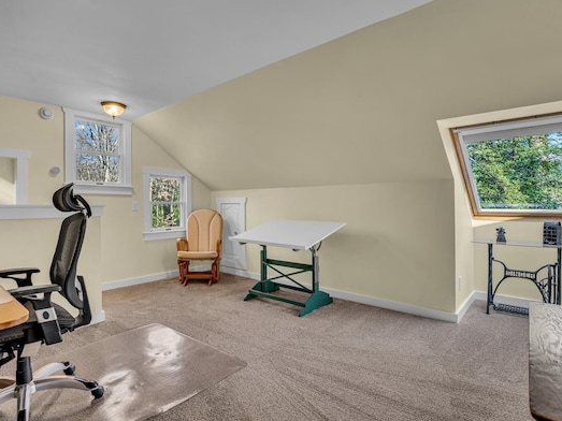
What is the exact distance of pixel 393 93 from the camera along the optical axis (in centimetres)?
267

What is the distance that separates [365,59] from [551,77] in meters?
1.15

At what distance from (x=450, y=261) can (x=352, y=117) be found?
166 centimetres

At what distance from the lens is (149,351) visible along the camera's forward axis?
2527 mm

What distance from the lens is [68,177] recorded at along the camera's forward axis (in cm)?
384

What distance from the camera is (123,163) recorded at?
444 cm

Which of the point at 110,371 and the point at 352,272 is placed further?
the point at 352,272

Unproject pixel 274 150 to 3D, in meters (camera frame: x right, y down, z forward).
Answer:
(-0.08, -0.70, 3.90)

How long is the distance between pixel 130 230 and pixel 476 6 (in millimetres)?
4366

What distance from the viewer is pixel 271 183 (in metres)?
4.58

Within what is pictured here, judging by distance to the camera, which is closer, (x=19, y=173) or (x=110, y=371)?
(x=110, y=371)

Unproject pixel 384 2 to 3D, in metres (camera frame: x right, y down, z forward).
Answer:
(0.58, -1.17, 1.89)

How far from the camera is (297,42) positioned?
7.73 ft

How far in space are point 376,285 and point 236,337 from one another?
172cm

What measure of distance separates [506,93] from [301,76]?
1485 millimetres

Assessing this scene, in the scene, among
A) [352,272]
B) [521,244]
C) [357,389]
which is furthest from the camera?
[352,272]

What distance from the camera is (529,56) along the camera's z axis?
2.08 metres

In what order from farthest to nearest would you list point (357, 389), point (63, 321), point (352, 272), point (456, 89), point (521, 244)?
point (352, 272) > point (521, 244) > point (456, 89) > point (357, 389) > point (63, 321)

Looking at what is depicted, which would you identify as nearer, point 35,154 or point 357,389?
point 357,389

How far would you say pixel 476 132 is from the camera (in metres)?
3.12

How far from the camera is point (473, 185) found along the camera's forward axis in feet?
11.8

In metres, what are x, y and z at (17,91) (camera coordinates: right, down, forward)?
(-2.71, -1.22, 3.23)

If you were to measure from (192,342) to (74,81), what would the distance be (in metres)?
2.61
